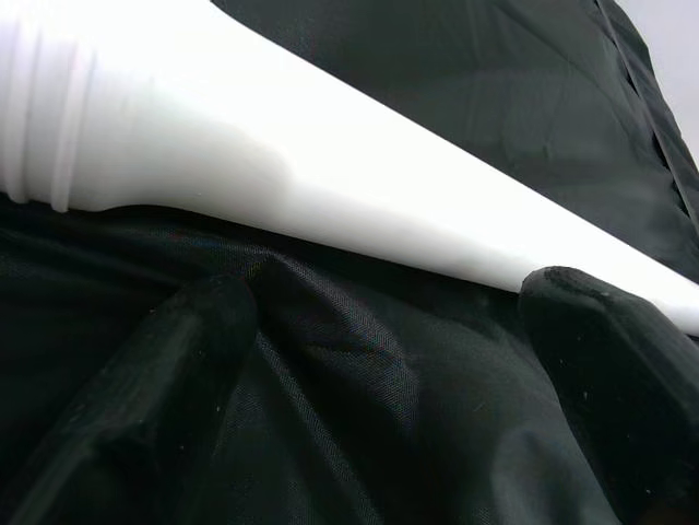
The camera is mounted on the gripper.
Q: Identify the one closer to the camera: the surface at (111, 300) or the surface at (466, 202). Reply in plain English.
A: Looking at the surface at (111, 300) and the surface at (466, 202), the camera sits closer to the surface at (111, 300).
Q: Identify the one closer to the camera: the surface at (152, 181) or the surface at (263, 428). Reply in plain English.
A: Looking at the surface at (152, 181) and the surface at (263, 428), the camera sits closer to the surface at (152, 181).
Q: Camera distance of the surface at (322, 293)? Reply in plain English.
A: In this image, the depth of the surface at (322, 293) is roughly 0.112 m.
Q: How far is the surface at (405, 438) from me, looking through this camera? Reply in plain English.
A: The z-distance from the camera to the surface at (405, 438) is 0.105 m.
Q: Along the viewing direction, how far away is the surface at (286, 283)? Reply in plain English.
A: Along the camera's viewing axis, the surface at (286, 283) is 0.109 m out.
